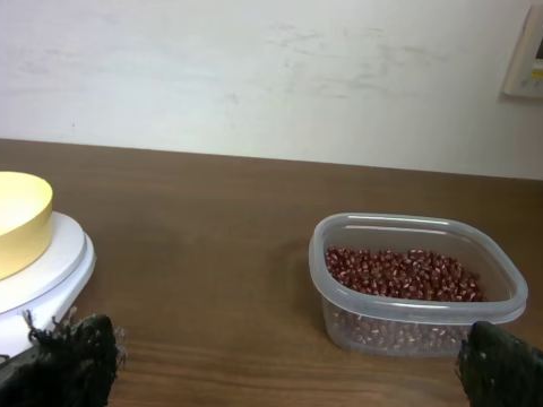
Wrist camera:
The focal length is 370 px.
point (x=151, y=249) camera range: 40 cm.
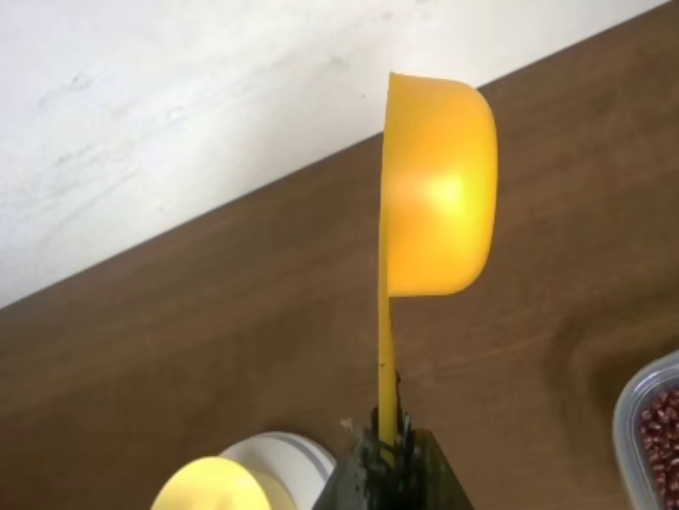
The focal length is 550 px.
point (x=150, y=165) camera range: 55 cm.
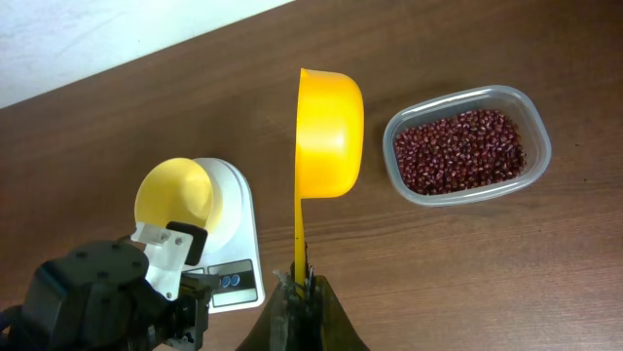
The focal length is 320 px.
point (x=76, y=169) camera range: 59 cm.
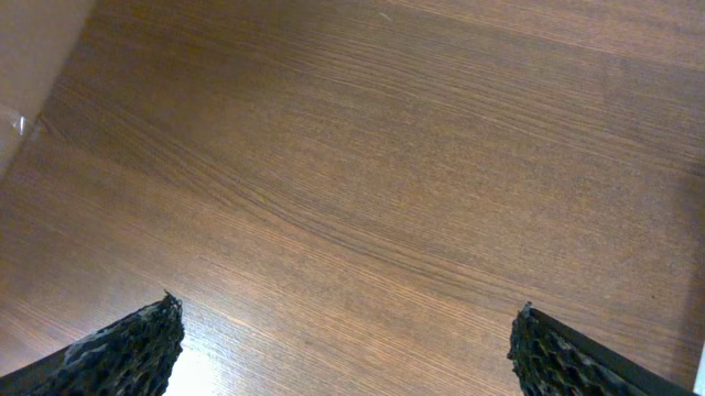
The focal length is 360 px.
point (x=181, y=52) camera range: 44 cm.
